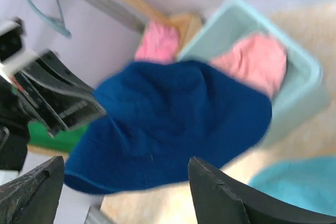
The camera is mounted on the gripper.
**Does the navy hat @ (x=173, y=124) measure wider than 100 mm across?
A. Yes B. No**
A.

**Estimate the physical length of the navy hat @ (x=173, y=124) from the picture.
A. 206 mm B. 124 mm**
A.

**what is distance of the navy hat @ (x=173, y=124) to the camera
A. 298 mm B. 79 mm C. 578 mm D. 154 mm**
A.

